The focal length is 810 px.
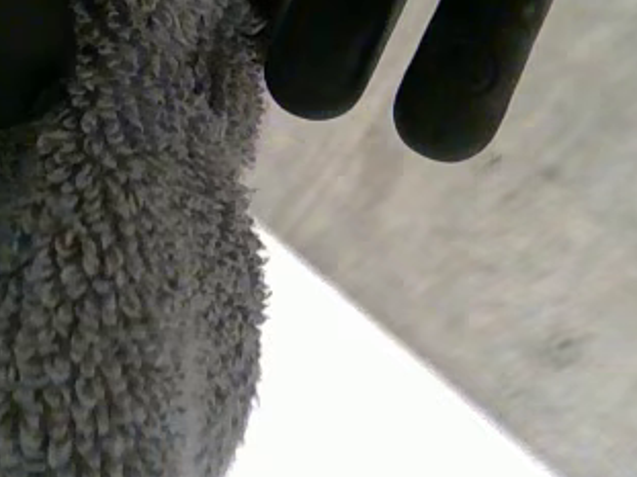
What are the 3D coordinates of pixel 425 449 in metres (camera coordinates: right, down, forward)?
(0.061, 0.124, 0.513)

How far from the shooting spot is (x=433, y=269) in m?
0.63

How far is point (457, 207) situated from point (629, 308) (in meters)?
0.13

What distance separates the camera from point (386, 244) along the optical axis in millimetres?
637

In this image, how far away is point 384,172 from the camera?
0.63 meters

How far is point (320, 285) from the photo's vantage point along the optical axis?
0.63 metres

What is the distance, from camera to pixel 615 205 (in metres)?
0.58

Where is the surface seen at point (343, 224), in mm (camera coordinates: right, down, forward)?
(18, -12, 647)

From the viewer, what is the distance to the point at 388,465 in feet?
1.54

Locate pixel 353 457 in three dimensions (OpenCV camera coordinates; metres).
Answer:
(0.017, 0.116, 0.456)

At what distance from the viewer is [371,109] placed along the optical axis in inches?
24.76

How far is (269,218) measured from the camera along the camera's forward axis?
26.23 inches

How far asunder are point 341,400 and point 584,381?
7.71 inches

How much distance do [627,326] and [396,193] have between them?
0.585ft

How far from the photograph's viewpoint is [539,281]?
0.60m
